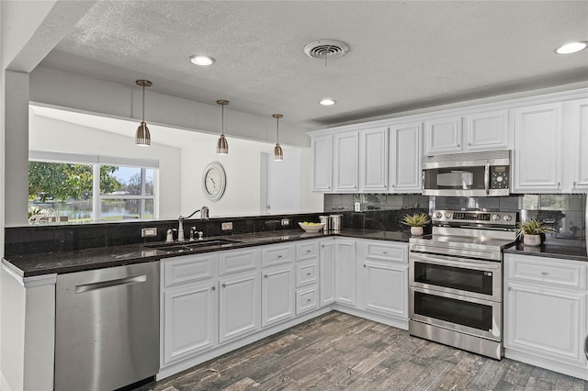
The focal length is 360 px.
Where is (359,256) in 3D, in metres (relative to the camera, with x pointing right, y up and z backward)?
(0.70, -0.65, -3.85)

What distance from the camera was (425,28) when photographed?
6.86ft

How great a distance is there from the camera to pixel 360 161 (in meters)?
4.23

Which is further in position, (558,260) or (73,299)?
(558,260)

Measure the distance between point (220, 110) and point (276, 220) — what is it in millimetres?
1400

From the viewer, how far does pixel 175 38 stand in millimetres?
2221

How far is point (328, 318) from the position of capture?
3863 millimetres

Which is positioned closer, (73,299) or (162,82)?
(73,299)

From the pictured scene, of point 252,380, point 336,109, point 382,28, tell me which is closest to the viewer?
point 382,28

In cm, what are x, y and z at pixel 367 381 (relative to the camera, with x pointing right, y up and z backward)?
(52, -133, -257)

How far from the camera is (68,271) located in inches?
82.8

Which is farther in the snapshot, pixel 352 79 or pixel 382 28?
pixel 352 79

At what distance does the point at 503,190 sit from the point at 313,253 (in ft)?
6.15

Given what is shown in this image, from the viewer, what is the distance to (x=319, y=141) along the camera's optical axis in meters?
4.63

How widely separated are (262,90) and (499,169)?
7.40 ft

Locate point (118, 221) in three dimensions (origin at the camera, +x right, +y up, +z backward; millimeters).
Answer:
(-1424, -213, -2938)

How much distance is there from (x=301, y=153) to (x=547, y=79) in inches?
116

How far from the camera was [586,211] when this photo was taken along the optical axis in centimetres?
270

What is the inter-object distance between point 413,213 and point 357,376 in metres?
2.05

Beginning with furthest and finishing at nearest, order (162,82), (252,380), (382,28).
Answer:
(162,82) > (252,380) > (382,28)

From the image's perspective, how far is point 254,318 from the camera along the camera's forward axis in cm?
318

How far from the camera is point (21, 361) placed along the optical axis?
2.01 metres

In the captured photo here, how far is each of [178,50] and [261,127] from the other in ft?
6.55
